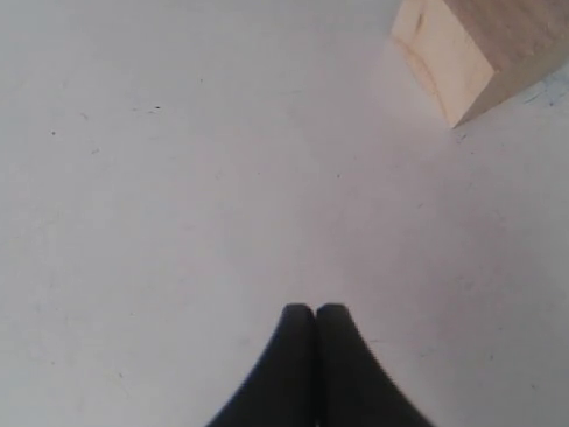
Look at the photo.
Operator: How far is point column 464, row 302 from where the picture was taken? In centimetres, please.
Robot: 26.5
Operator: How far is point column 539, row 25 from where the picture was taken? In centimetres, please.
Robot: 23.2
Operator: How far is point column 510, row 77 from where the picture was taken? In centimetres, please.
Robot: 24.7
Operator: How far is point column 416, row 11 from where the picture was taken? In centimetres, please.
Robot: 25.8
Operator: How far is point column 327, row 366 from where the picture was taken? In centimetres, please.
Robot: 9.0
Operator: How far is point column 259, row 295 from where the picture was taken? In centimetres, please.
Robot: 26.6
